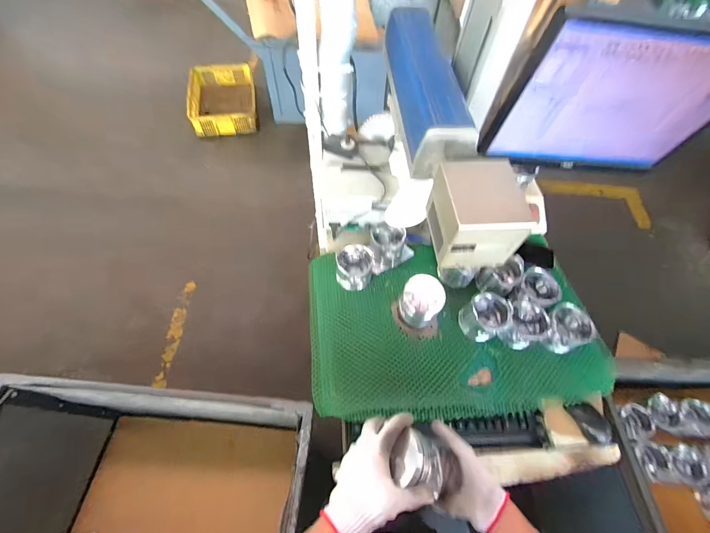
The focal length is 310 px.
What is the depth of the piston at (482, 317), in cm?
72.5
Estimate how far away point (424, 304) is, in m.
0.669
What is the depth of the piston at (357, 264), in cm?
78.3
